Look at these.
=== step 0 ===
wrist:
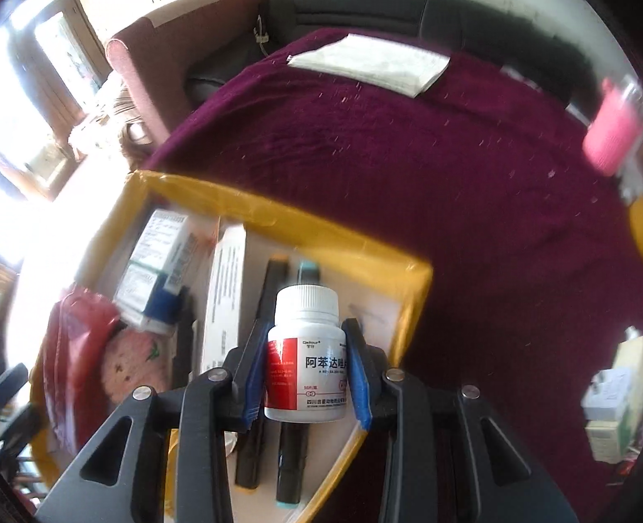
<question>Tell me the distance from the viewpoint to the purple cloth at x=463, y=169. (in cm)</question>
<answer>19.2</answer>
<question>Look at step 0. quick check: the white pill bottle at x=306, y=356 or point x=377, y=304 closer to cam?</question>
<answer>white pill bottle at x=306, y=356</answer>
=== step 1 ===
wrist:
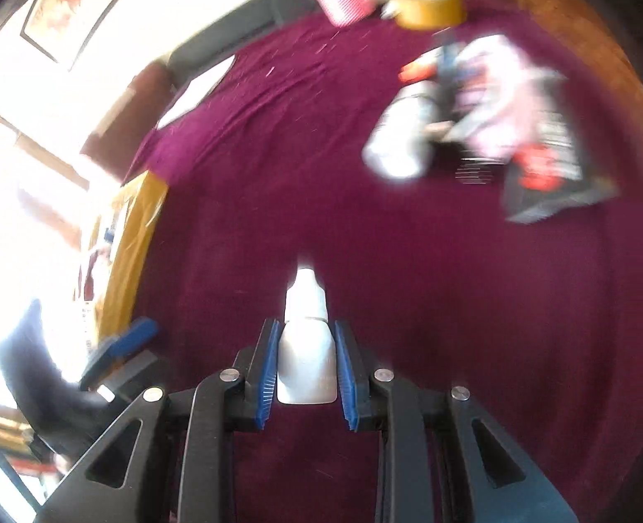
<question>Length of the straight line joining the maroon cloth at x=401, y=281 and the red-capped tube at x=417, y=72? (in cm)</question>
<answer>18.2</answer>
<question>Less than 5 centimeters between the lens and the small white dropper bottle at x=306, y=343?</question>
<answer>No</answer>
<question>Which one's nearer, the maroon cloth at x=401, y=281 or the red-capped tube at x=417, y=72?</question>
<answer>maroon cloth</answer>
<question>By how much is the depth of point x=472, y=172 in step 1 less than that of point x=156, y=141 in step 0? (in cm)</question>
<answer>89.2</answer>
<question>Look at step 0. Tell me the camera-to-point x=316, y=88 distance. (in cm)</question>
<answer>25.7</answer>
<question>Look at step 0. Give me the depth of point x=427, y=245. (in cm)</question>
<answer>16.6</answer>
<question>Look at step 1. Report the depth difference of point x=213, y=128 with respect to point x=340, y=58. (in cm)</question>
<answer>6.3</answer>
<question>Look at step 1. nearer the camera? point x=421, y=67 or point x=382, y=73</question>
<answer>point x=421, y=67</answer>
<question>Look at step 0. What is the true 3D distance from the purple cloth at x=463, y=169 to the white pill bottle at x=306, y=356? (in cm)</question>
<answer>20.5</answer>
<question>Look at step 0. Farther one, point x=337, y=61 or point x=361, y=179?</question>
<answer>point x=337, y=61</answer>
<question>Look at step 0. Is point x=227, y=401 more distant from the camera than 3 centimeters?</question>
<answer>Yes</answer>
